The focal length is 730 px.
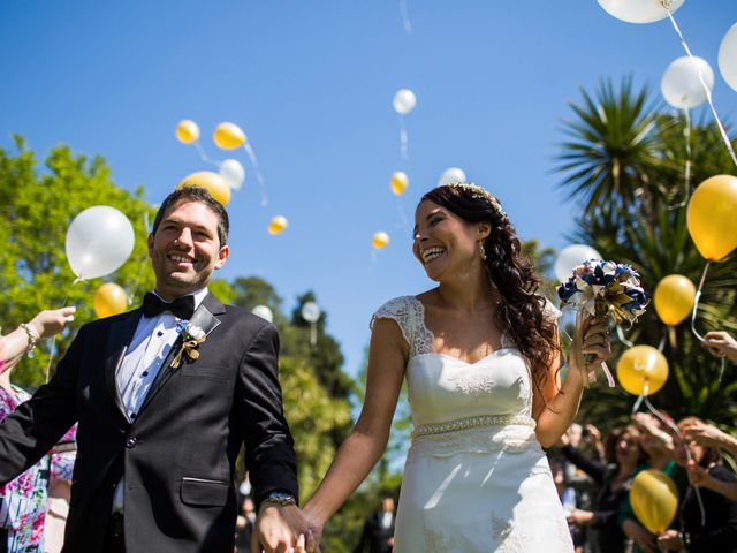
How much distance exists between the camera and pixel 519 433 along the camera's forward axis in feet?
9.05

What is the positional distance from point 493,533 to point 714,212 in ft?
10.3

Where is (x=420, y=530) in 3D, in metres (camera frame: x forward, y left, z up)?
(2.66, -0.19, -0.93)

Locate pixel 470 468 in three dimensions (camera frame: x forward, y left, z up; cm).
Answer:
(267, -38, -71)

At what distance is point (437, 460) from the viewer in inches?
107

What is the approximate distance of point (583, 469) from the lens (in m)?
6.68

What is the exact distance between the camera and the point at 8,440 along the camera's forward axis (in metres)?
2.55

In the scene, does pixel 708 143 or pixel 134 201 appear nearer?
pixel 708 143

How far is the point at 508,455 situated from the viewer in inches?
106

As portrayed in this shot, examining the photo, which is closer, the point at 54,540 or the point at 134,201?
the point at 54,540

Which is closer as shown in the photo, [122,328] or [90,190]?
[122,328]

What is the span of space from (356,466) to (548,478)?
2.44ft

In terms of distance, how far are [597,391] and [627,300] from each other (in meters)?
11.2

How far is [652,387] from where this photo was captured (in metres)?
6.96

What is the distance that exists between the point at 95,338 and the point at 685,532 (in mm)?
4238

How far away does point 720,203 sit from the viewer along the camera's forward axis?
15.4 feet

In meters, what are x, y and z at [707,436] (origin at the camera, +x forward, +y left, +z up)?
(4.18, -1.96, -0.92)

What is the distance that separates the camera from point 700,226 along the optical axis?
491 centimetres

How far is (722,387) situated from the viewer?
38.0 feet

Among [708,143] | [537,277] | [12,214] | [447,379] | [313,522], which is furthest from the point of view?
[12,214]

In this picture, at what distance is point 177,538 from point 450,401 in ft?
3.55

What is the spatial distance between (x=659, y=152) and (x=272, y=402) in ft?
46.0

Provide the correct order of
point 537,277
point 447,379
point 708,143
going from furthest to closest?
point 708,143
point 537,277
point 447,379
